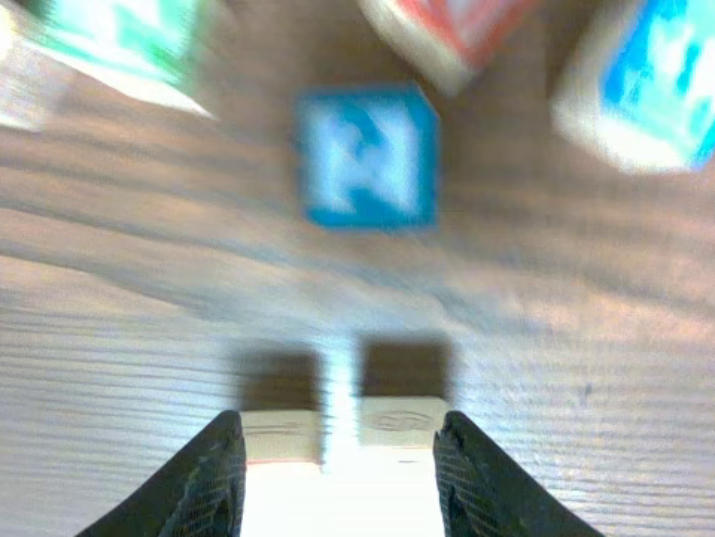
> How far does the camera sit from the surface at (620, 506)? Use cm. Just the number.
16.2
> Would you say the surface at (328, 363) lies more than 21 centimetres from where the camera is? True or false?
False
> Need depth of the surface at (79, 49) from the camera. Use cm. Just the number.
11.0
